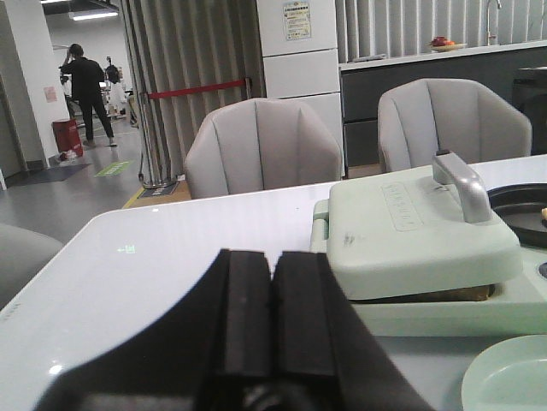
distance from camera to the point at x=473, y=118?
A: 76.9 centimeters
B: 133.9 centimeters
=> B
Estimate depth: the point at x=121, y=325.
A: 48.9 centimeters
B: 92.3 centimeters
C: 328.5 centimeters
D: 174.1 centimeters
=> A
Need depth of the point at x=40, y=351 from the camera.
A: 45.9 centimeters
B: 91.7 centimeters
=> A
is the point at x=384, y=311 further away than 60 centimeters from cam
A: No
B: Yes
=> A
